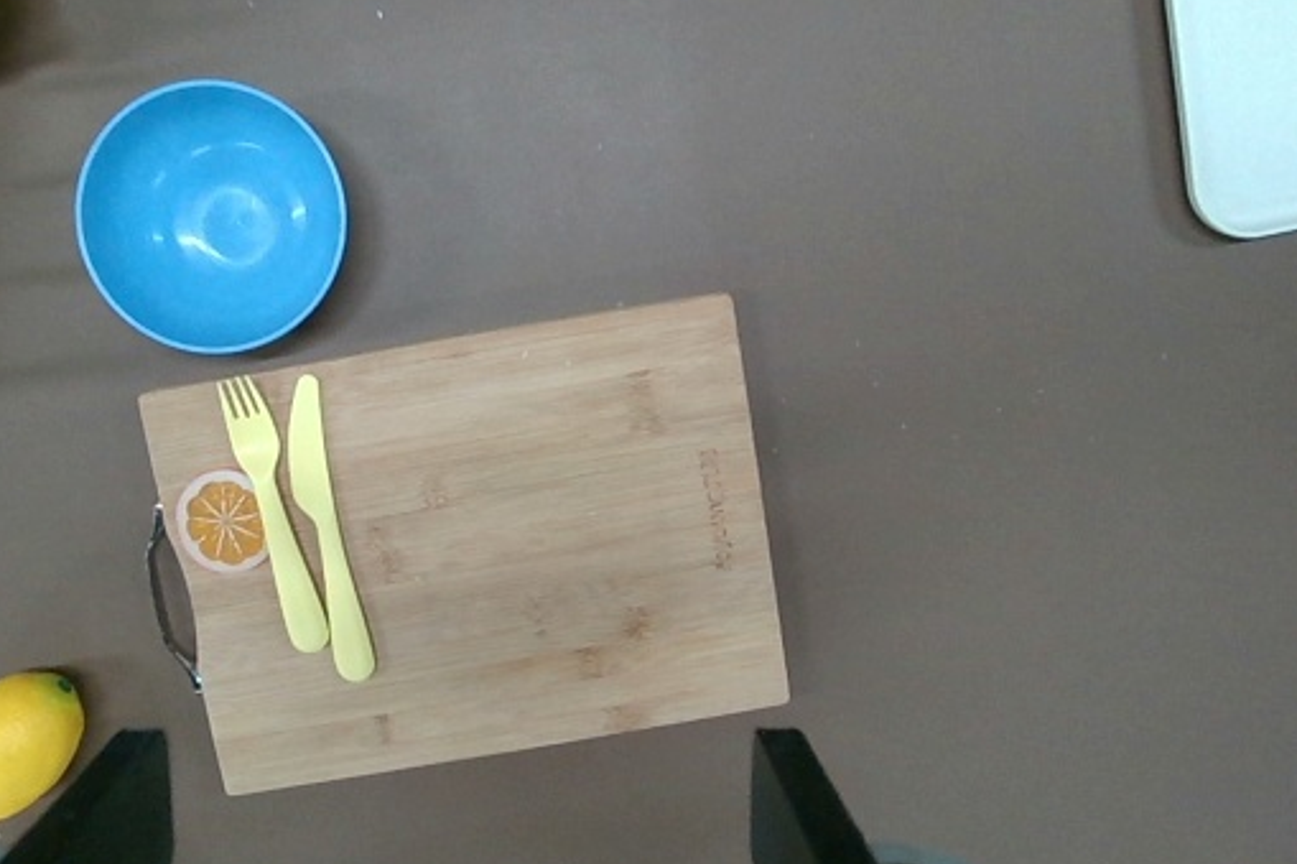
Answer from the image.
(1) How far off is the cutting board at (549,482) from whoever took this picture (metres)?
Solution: It's roughly 0.547 metres from the lens.
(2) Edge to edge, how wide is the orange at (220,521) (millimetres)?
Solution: Close to 46 millimetres.
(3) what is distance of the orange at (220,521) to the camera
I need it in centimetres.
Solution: It's roughly 54.5 centimetres from the lens.
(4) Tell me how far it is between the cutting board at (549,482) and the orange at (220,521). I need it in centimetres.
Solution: Looks like 18.3 centimetres.
